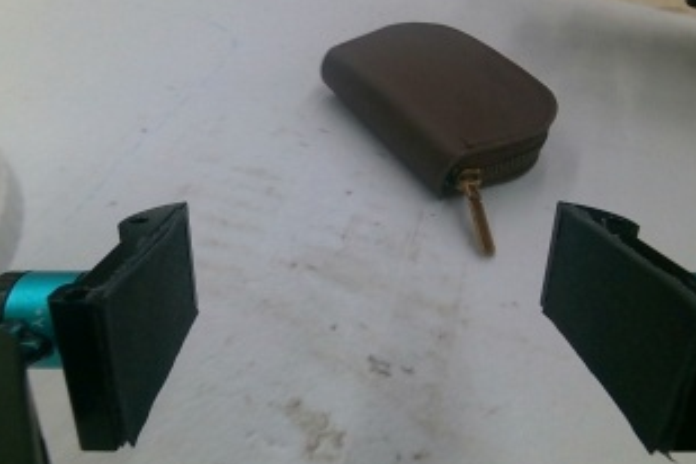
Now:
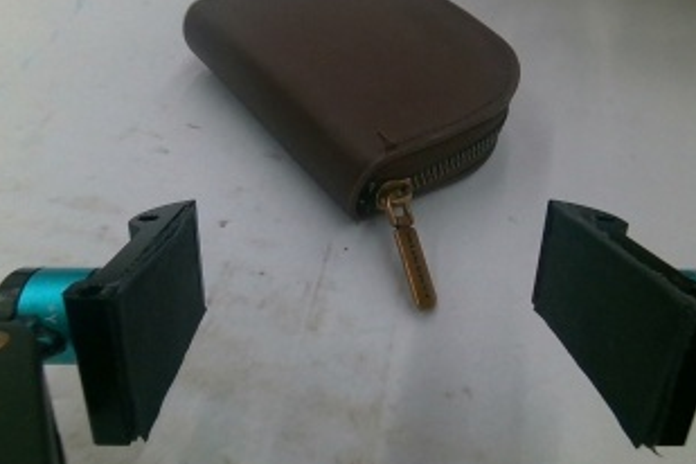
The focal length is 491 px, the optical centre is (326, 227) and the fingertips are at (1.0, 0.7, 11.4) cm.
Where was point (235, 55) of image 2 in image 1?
[357, 83]
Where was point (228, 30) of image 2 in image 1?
[353, 67]
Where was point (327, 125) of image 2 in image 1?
[426, 130]
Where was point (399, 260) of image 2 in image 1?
[471, 222]
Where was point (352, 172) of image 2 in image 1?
[441, 161]
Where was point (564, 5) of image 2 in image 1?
[595, 67]
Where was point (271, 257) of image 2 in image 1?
[382, 215]
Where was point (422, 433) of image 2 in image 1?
[485, 338]
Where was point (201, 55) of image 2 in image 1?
[330, 83]
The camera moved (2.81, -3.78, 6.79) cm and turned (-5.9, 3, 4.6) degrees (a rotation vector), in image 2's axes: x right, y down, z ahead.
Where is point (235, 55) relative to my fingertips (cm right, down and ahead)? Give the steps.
Match in image 1: (357, 83)
Lens distortion: small
With the camera's turn undone = (357, 83) rotated by (5.9, -3, -4.6) degrees = (318, 25)
Shift in x = 318 - 235 = 83 px
Pixels from centre = 318 - 326 = -8 px
Depth = (focal length * move right - pixels from centre * move ahead) / shift = (491 * 2.81 - (-8) * 6.79) / 83 = (1379.71 - (-54.32)) / 83 = 1434.03 / 83 = 17.3 cm
Right of the camera = (x - centre x) * depth / focal length = (235 - 326) * 17.3 / 491 = -3.2 cm
Down from the camera = (y - centre y) * depth / focal length = (55 - 227) * 17.3 / 491 = -6.1 cm
From the fingertips = (right, down, depth) - fingertips = (-3.2, -6.1, 17.3) - (1.0, 0.7, 11.4) = (-4.2, -6.8, 5.9) cm
Is that point where the fingertips would close? no
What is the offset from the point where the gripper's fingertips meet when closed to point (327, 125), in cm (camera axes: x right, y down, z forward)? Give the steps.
Match in image 1: (426, 130)
Lens distortion: small
With the camera's turn undone = (426, 130) rotated by (5.9, -3, -4.6) degrees = (392, 70)
Shift in x = 392 - 327 = 65 px
Pixels from centre = 392 - 326 = 66 px
Depth = (focal length * move right - pixels from centre * move ahead) / shift = (491 * 2.81 - 66 * 6.79) / 65 = (1379.71 - 448.14) / 65 = 931.57 / 65 = 14.3 cm
Right of the camera = (x - centre x) * depth / focal length = (327 - 326) * 14.3 / 491 = 0.0 cm
Down from the camera = (y - centre y) * depth / focal length = (125 - 227) * 14.3 / 491 = -3.0 cm
From the fingertips = (right, down, depth) - fingertips = (0.0, -3.0, 14.3) - (1.0, 0.7, 11.4) = (-1.0, -3.7, 2.9) cm
Is that point where the fingertips would close? no
